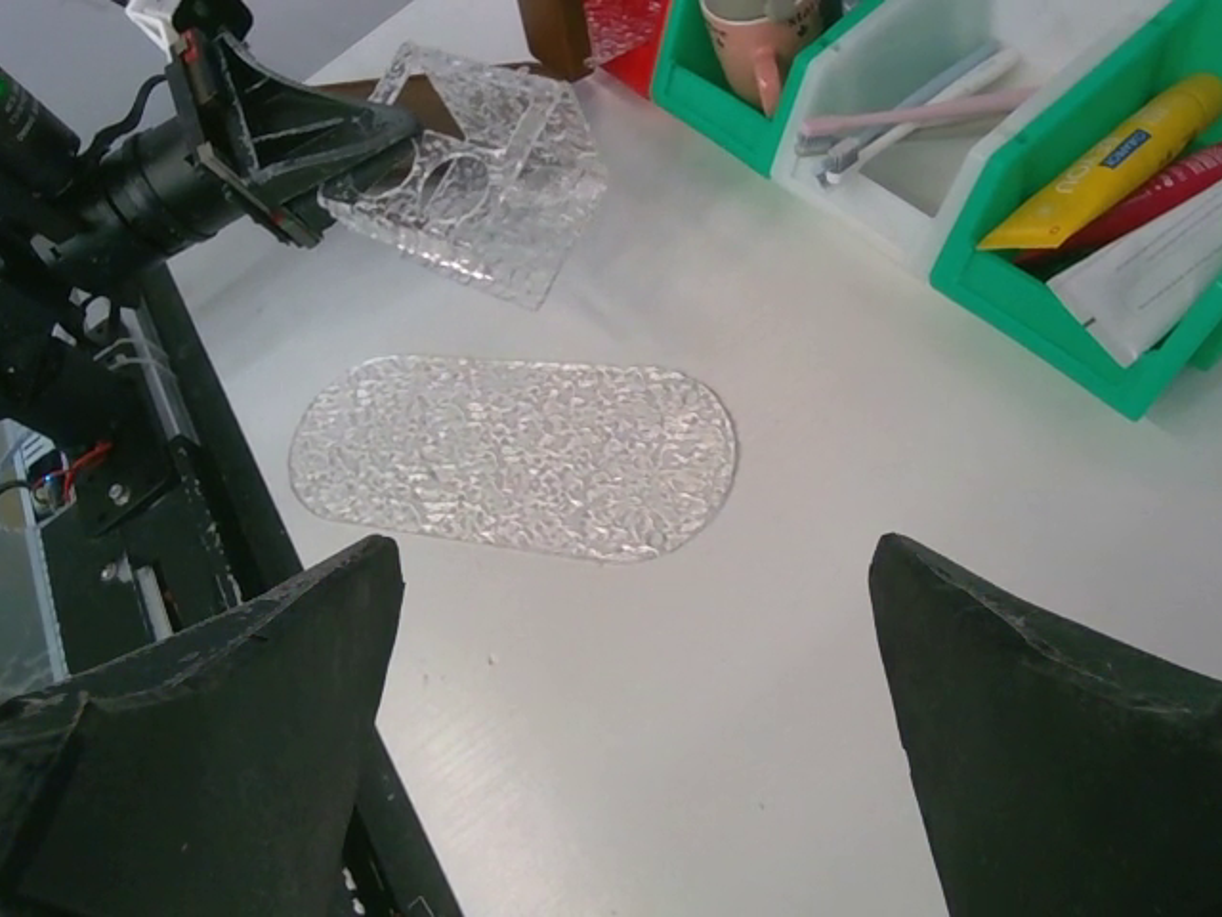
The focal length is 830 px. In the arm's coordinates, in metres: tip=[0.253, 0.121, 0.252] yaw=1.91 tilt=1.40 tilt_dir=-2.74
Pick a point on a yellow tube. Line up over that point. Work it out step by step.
Yellow tube: pixel (1175, 119)
Where the gripper would land: (822, 756)
Gap right in the picture ≈ 0.204 m
Gap up in the picture ≈ 0.274 m
Picture right, in the arm's axes = (cos(yaw), sin(yaw)) = (cos(1.91), sin(1.91)) = (-0.333, 0.943)
Picture up, in the arm's axes = (-sin(yaw), cos(yaw)) = (-0.943, -0.333)
Move = gap right × picture right + gap up × picture up = 0.204 × (-0.333, 0.943) + 0.274 × (-0.943, -0.333) = (-0.326, 0.101) m
Target = tip + move = (0.253, 0.121) + (-0.326, 0.101) = (-0.073, 0.222) m
Distance to move = √((-0.326)² + 0.101²) = 0.341 m
Already lined up (within 0.02 m)? 0.341 ≥ 0.02, so no
